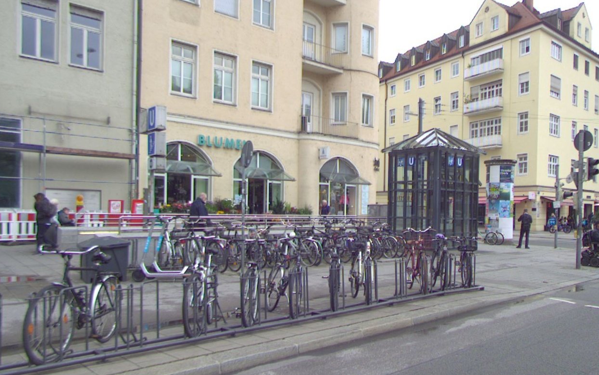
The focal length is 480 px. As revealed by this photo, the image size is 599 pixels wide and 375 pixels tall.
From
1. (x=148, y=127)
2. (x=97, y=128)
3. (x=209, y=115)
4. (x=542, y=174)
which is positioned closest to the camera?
(x=148, y=127)

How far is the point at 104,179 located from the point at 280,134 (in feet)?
28.2

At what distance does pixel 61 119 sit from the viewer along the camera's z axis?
18.1m

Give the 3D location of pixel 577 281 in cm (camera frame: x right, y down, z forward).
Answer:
(629, 203, 1029)

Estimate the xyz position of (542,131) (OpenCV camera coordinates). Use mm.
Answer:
(21601, -4824, 41157)

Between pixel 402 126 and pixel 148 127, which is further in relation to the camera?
pixel 402 126

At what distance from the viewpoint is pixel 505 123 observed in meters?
44.1

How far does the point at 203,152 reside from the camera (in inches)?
857

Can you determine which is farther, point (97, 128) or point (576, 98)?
point (576, 98)

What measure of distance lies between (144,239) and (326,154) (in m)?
14.1

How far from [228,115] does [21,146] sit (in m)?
8.49

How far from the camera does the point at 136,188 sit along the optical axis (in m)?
19.0

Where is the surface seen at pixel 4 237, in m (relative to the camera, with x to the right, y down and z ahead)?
(-9.45, 1.55, 16.00)

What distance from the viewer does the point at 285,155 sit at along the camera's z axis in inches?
957

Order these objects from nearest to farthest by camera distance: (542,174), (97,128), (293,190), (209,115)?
(97,128)
(209,115)
(293,190)
(542,174)

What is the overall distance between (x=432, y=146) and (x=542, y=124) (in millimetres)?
31270

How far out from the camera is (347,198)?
26774 mm

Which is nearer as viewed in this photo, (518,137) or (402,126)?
(518,137)

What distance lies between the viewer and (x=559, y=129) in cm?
4362

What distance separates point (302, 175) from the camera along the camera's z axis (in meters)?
24.6

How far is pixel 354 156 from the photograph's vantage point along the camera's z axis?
26299 millimetres

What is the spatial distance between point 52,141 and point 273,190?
10089mm

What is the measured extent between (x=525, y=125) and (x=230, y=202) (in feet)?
105
